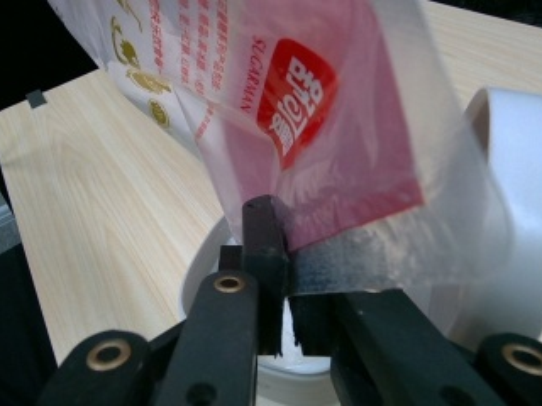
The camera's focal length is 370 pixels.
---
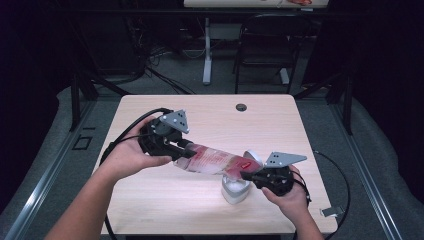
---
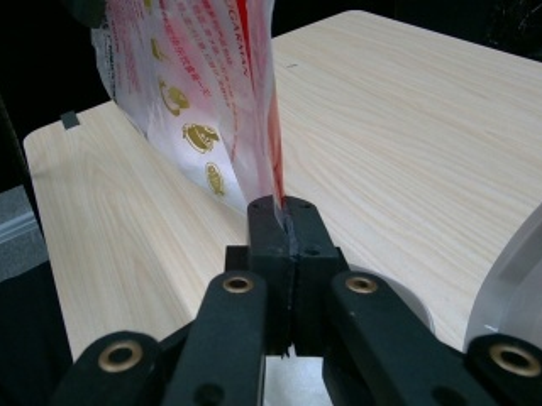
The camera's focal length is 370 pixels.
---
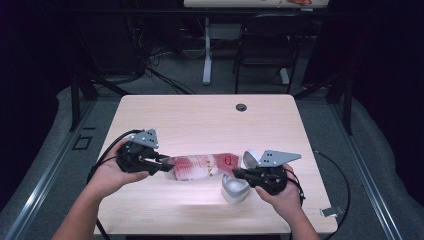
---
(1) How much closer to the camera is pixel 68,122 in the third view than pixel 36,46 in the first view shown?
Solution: 16.3 inches.
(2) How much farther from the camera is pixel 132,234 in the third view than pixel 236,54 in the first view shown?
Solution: 9.6 inches.
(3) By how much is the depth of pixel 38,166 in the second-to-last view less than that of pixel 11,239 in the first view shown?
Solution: 27.4 inches.
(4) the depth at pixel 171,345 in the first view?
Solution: 2.6 inches.
